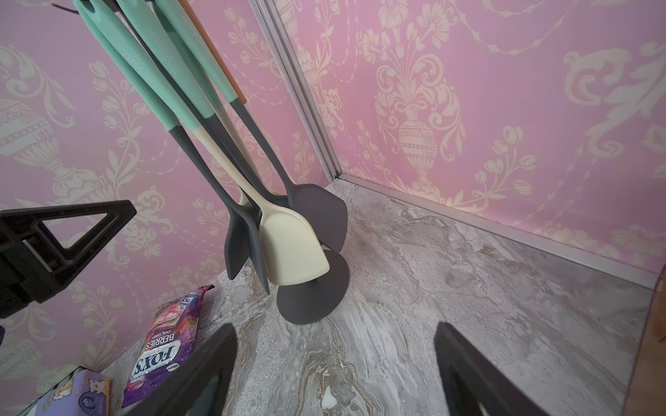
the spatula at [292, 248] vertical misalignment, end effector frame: Down 9 cm.
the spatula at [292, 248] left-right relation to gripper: Left.
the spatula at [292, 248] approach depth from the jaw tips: 17 cm.
